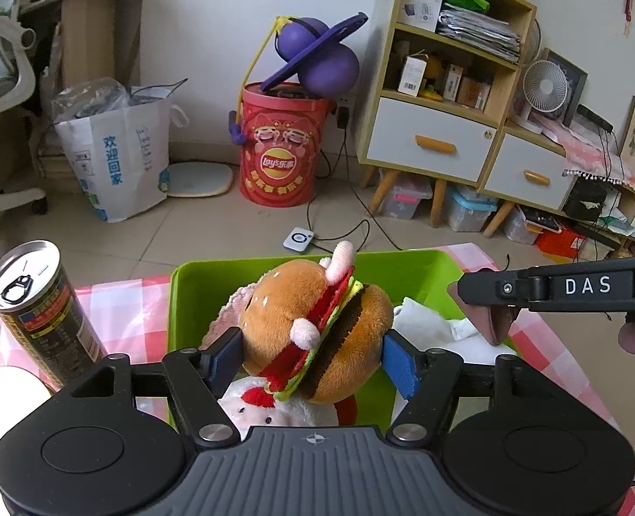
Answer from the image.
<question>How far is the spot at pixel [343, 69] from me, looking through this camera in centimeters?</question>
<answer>about 76.6 cm</answer>
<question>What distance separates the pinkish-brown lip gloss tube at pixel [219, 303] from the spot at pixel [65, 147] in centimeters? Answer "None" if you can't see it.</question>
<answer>None</answer>
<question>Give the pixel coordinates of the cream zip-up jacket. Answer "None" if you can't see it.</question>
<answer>None</answer>
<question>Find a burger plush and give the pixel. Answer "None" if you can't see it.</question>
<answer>[316, 328]</answer>
